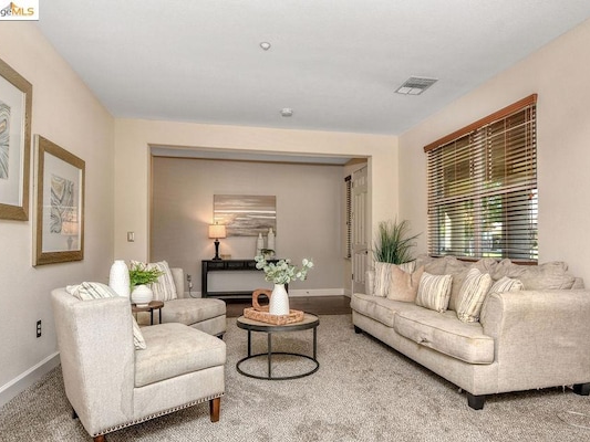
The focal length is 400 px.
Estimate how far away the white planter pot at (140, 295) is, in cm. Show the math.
Edge pixels: (130, 295), (153, 295)
True span ≈ 18.3 cm
Span in pixels = 153 - 130 = 23 px
Depth = focal length · true span / span in pixels = 400 · 18.3 / 23 = 318.3 cm
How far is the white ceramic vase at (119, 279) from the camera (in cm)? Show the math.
Edge pixels: (119, 259), (119, 296)
True span ≈ 27.3 cm
Span in pixels = 296 - 259 = 37 px
Depth = focal length · true span / span in pixels = 400 · 27.3 / 37 = 295.1 cm
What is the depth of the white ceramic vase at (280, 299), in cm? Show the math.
Edge pixels: (279, 283), (279, 316)
True span ≈ 26.0 cm
Span in pixels = 316 - 283 = 33 px
Depth = focal length · true span / span in pixels = 400 · 26.0 / 33 = 315.2 cm
